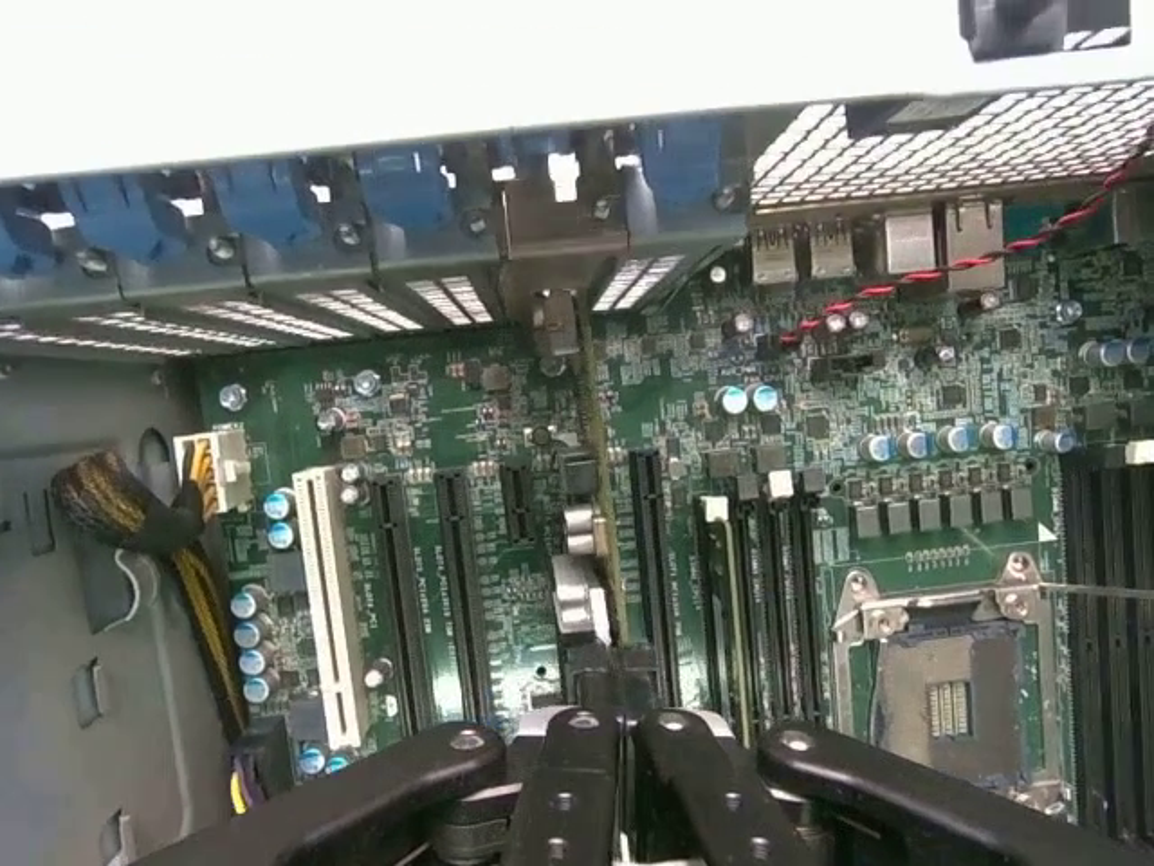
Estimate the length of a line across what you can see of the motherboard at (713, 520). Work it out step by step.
Real size ≈ 27.9 cm
Edge pixels: (220, 520), (1066, 520)
Apparent size = 1066 - 220 = 846 px
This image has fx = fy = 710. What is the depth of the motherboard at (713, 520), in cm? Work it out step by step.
Depth = focal length · real size / apparent size = 710 · 27.9 / 846 = 23.4 cm
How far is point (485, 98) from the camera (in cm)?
7.4
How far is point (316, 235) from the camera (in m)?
0.11
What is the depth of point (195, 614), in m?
0.21
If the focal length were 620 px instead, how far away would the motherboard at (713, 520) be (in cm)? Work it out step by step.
Depth = focal length · real size / apparent size = 620 · 27.9 / 846 = 20.4 cm
